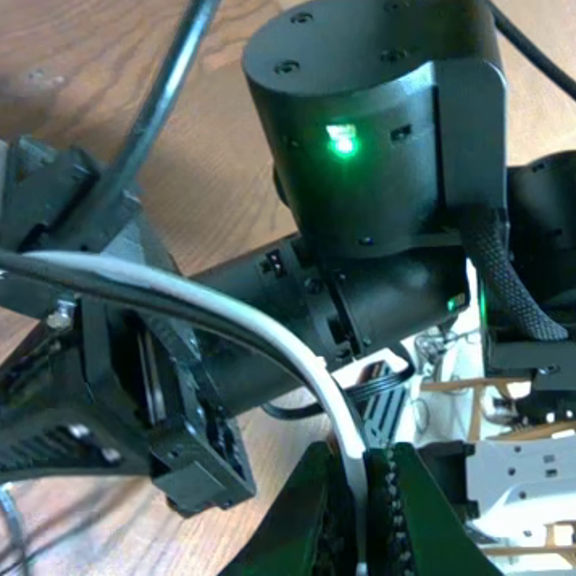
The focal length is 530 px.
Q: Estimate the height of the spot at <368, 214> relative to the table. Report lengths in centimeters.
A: It's 29 cm up.
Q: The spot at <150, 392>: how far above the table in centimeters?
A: It's 22 cm up.
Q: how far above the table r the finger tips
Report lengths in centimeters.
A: I'd estimate 30 cm.
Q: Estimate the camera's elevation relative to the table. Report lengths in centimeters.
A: It's 36 cm up.
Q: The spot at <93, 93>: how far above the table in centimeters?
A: It's 0 cm up.
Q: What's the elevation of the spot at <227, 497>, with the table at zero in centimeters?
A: Its height is 20 cm.
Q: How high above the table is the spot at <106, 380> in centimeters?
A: It's 21 cm up.
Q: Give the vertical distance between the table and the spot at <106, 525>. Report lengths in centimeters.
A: Its height is 0 cm.
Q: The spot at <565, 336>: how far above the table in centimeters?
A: It's 32 cm up.
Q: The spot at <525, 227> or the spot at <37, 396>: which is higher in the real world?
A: The spot at <525, 227> is higher.
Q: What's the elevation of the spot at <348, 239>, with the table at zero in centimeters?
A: It's 28 cm up.
